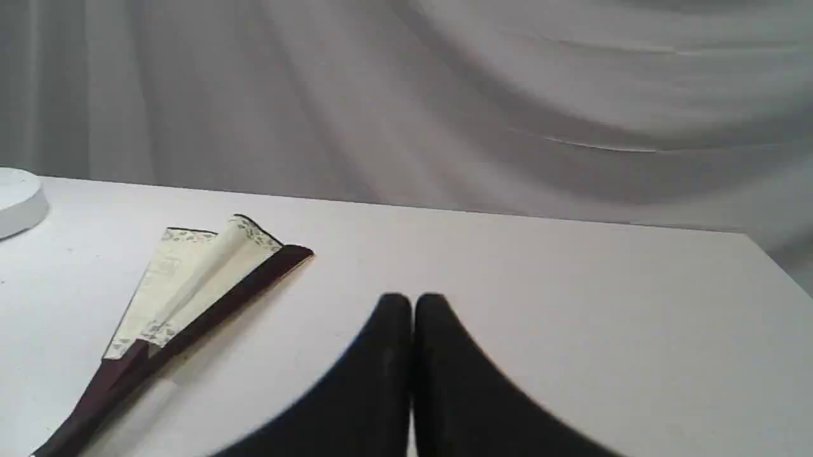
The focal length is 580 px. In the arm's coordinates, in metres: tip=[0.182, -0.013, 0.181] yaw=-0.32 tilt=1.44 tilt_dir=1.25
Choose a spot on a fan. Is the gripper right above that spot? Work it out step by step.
Fan: pixel (190, 286)
Where the gripper would land: below the image
Offset right in the image ≈ -0.171 m
Offset up in the image ≈ 0.302 m
Image right, in the arm's axes = (cos(yaw), sin(yaw)) = (cos(-0.32), sin(-0.32)) = (0.949, -0.315)
Image up, in the arm's axes = (-sin(yaw), cos(yaw)) = (0.315, 0.949)
Move = offset right × image right + offset up × image up = -0.171 × (0.949, -0.315) + 0.302 × (0.315, 0.949) = (-0.067, 0.340) m
Target = tip + move = (0.182, -0.013) + (-0.067, 0.340) = (0.115, 0.327) m
Distance to move = √((-0.067)² + 0.340²) = 0.347 m
Lined up (within 0.02 m)? 0.347 ≥ 0.02, so no
